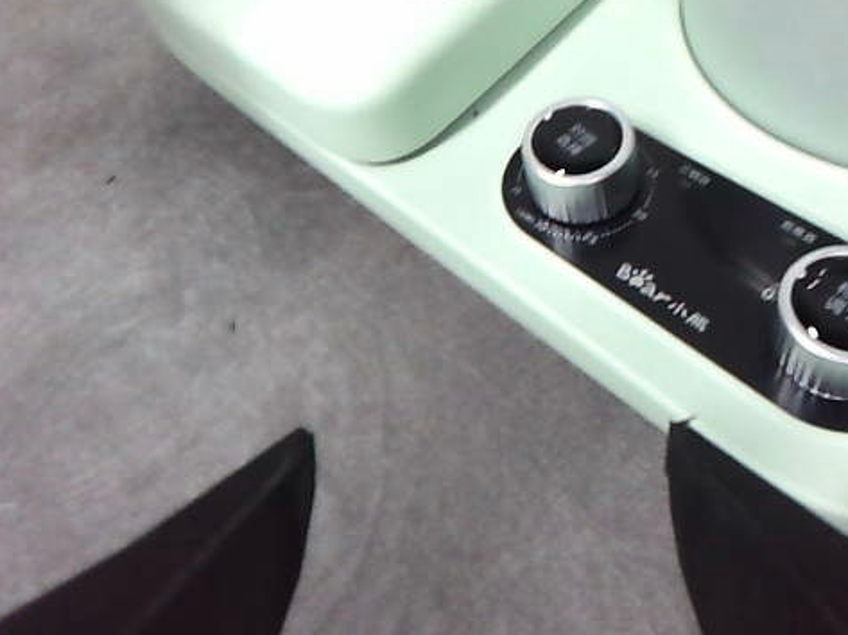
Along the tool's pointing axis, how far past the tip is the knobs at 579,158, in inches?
4.7
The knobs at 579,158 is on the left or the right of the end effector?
right
